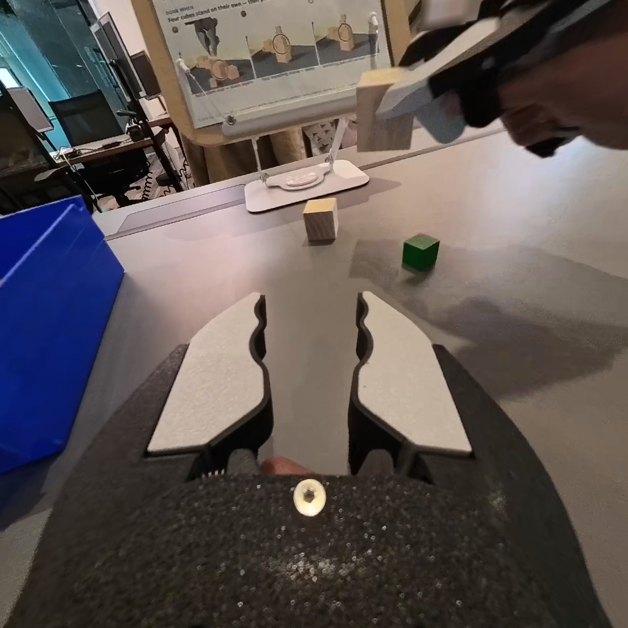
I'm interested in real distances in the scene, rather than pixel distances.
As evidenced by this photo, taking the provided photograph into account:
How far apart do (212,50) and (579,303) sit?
488 mm

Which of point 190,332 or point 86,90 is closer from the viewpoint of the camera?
point 190,332

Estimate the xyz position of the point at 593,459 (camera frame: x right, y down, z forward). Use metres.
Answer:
(0.151, 0.078, 0.142)

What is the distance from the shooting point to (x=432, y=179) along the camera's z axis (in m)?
0.433

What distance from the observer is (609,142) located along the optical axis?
18.6 centimetres

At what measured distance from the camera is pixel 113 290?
334 millimetres

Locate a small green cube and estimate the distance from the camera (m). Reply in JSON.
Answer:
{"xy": [420, 252], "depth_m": 0.263}

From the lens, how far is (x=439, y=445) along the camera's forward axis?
6.1 cm

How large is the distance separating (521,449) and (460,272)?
0.238 metres

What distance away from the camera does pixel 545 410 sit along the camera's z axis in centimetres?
16.2

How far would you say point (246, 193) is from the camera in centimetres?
51.8

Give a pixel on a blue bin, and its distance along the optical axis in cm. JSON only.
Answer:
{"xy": [51, 306], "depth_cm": 22.1}

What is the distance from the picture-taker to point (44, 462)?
0.193 metres

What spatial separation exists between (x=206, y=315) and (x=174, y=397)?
8.81 inches

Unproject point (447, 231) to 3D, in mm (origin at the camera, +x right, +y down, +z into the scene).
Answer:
(162, -100, 318)

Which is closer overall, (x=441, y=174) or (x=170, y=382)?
(x=170, y=382)

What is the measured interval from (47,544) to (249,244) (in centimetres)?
36.5

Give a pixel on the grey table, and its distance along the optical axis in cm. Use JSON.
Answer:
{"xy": [204, 271], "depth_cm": 34.6}

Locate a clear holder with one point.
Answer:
(271, 61)

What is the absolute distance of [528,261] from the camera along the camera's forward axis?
0.849 feet

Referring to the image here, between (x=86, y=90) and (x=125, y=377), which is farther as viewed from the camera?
(x=86, y=90)

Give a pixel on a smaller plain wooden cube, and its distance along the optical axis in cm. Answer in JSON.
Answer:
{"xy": [321, 221], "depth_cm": 33.4}
